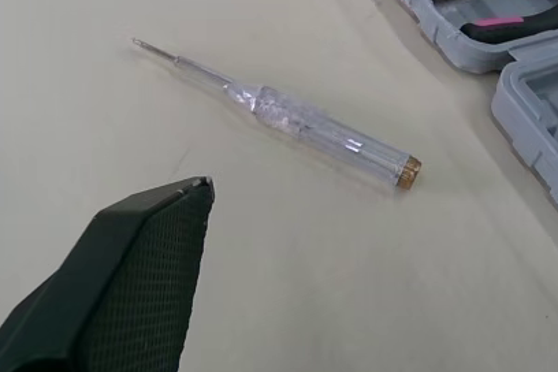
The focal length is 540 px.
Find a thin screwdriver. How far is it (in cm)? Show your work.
Pixel: (276, 108)
Edges: (133, 41), (416, 175)
Apparent size = √((416 - 133)² + (175 - 41)²) = 313 px
Physical size ≈ 13.3 cm
Distance = focal length × physical size / apparent size = 540 × 13.3 / 313 = 22.9 cm
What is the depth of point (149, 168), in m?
0.20
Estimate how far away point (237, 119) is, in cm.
21.5
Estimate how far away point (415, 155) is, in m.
0.22
